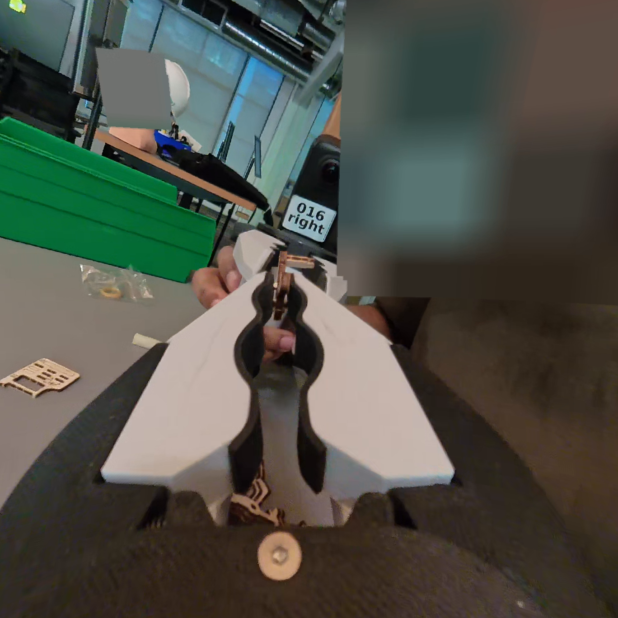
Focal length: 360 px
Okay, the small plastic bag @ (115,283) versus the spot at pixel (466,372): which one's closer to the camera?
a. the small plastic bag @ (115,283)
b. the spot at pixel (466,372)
b
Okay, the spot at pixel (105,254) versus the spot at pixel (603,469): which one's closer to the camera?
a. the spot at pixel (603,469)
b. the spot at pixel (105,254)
a
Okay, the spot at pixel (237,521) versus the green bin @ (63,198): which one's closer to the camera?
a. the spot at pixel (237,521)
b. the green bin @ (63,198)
a
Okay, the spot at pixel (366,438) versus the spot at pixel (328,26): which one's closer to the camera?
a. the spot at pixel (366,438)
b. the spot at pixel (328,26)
a
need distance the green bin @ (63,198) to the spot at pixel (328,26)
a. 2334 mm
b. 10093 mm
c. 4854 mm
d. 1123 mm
c
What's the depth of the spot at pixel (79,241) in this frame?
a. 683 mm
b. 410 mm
b
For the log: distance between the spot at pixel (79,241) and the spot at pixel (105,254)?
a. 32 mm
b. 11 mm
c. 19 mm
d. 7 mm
a
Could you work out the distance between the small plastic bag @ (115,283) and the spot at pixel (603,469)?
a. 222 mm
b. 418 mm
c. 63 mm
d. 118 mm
b
